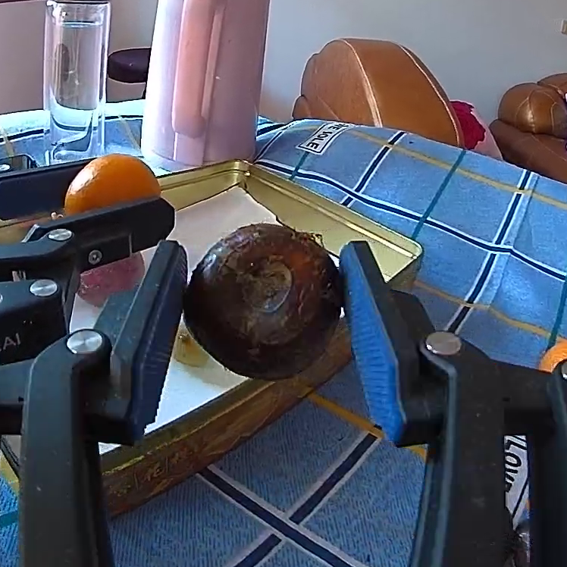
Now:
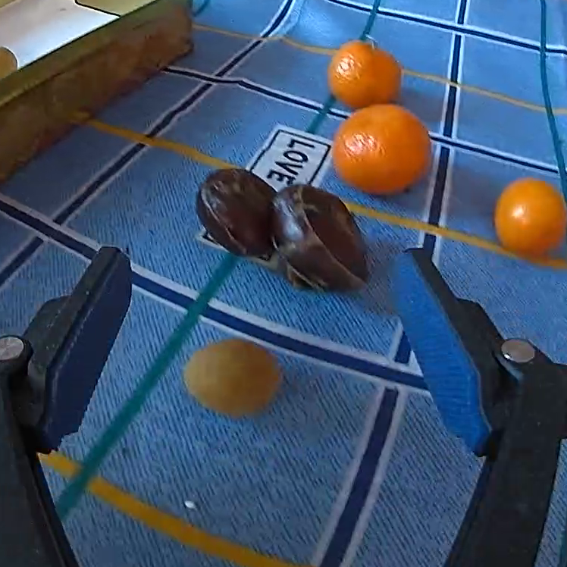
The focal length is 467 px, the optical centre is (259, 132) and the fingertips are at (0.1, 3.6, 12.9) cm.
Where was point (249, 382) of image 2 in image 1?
out of view
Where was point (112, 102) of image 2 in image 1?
[334, 372]
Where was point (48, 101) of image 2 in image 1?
[289, 384]
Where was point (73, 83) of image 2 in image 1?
[318, 364]
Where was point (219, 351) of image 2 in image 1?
out of view
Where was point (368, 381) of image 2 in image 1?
out of view
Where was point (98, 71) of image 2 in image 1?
[337, 347]
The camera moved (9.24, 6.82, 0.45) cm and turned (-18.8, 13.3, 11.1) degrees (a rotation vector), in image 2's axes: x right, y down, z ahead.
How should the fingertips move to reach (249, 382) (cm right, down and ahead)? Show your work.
In image 1: out of view, so can't triangulate
Depth by eye ≈ 12.5 cm
Right of the camera ≈ -0.3 cm
Down from the camera ≈ 7.5 cm
From the fingertips = (right, down, depth) − fingertips = (-0.3, 7.5, 12.5) − (0.1, 3.6, 12.9) = (-0.4, 3.9, -0.4) cm
Is that point where the fingertips would close? no
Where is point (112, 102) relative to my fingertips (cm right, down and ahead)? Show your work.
In image 1: (334, 372)
Lens distortion: too large to triangulate
Depth by eye ≈ 28.1 cm
Right of the camera ≈ -9.2 cm
Down from the camera ≈ -1.9 cm
From the fingertips = (right, down, depth) − fingertips = (-9.2, -1.9, 28.1) − (0.1, 3.6, 12.9) = (-9.3, -5.5, 15.2) cm
Is that point where the fingertips would close? no
